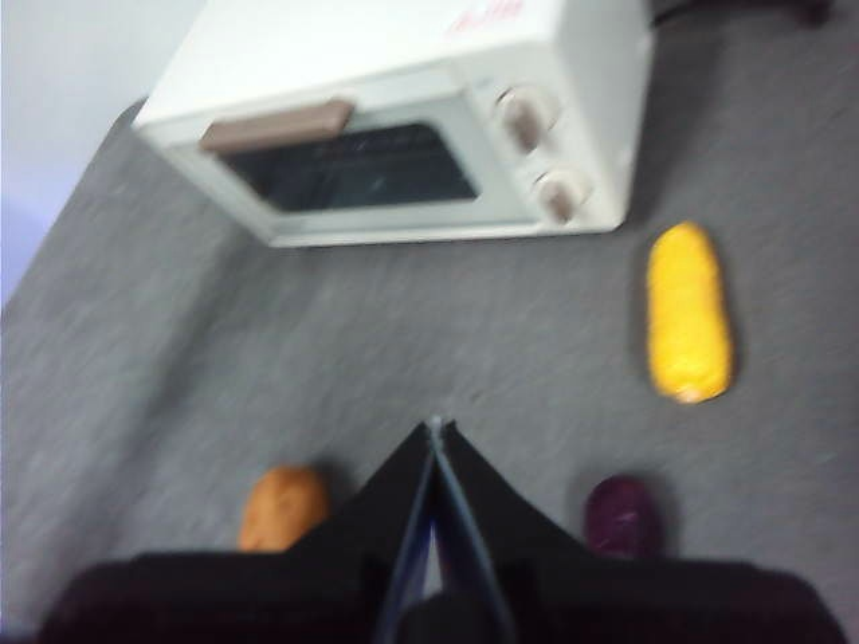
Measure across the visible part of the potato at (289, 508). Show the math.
Actual size: about 6.1 cm
Opposite edges: (244, 508), (329, 508)
Size in the image = 329 - 244 = 85 px
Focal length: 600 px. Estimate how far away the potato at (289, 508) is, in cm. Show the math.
Depth = focal length * actual size / size in the image = 600 * 6.1 / 85 = 43.1 cm
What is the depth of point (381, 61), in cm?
37.5
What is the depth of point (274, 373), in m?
0.574
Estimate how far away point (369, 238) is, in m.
0.565
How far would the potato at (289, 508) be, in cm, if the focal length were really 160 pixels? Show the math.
Depth = focal length * actual size / size in the image = 160 * 6.1 / 85 = 11.5 cm
